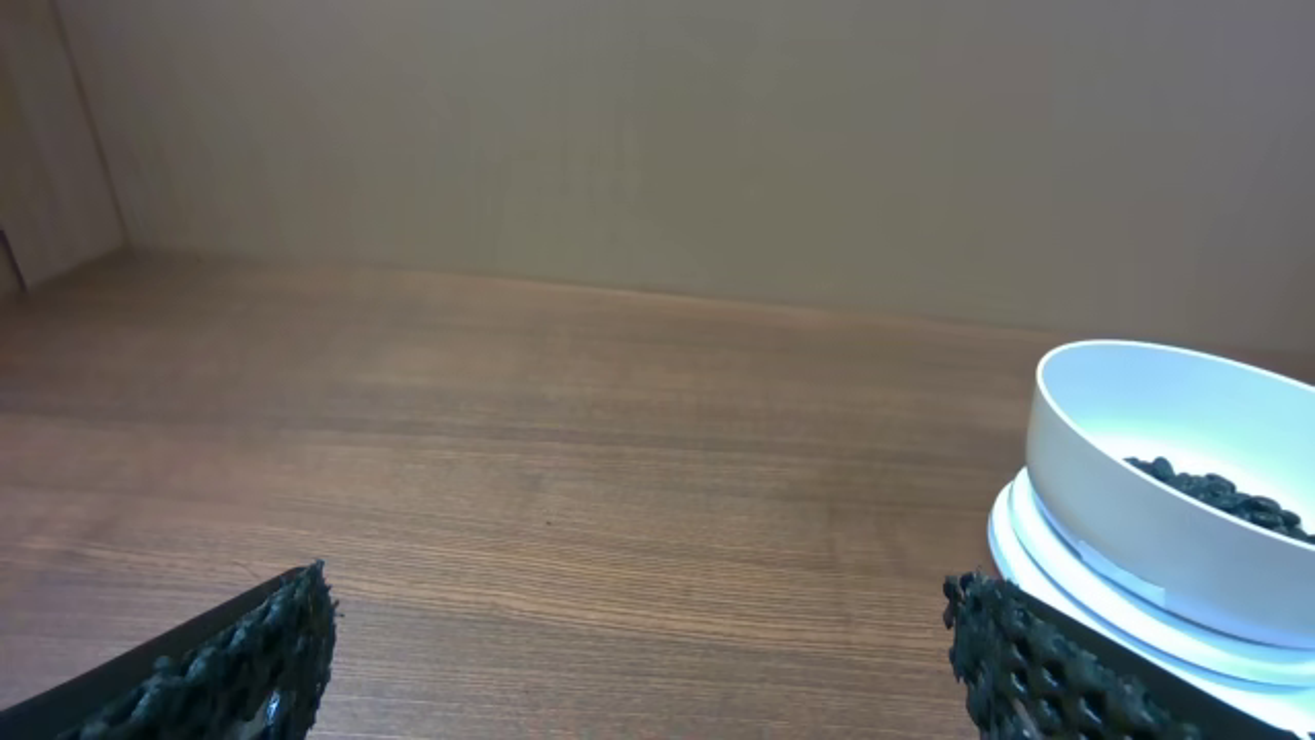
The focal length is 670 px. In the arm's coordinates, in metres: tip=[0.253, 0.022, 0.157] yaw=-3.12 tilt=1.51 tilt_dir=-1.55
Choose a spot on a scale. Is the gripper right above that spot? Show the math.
Scale: at (1258, 677)
Going straight down, the gripper lands: below the image
Offset right in the image: about 0.247 m
Offset up in the image: about 0.101 m
Image right, in the arm's axes = (cos(yaw), sin(yaw)) = (cos(-3.12), sin(-3.12)) = (-1.000, -0.022)
Image up, in the arm's axes = (-sin(yaw), cos(yaw)) = (0.022, -1.000)
Move = offset right * image right + offset up * image up = 0.247 * (-1.000, -0.022) + 0.101 * (0.022, -1.000) = (-0.245, -0.106) m
Goal = tip + move = (0.253, 0.022) + (-0.245, -0.106) = (0.008, -0.084) m
Distance to move = sqrt((-0.245)^2 + (-0.106)^2) = 0.267 m
Lined up (within 0.02 m)? 0.267 >= 0.02, so no
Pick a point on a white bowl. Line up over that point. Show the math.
White bowl: at (1135, 399)
Going straight down, the gripper lands: below the image
Offset right in the image: about 0.267 m
Offset up in the image: about 0.239 m
Image right, in the arm's axes = (cos(yaw), sin(yaw)) = (cos(-3.12), sin(-3.12)) = (-1.000, -0.022)
Image up, in the arm's axes = (-sin(yaw), cos(yaw)) = (0.022, -1.000)
Move = offset right * image right + offset up * image up = 0.267 * (-1.000, -0.022) + 0.239 * (0.022, -1.000) = (-0.262, -0.245) m
Goal = tip + move = (0.253, 0.022) + (-0.262, -0.245) = (-0.009, -0.223) m
Distance to move = sqrt((-0.262)^2 + (-0.245)^2) = 0.359 m
Lined up before moving (within 0.02 m)? 0.359 >= 0.02, so no
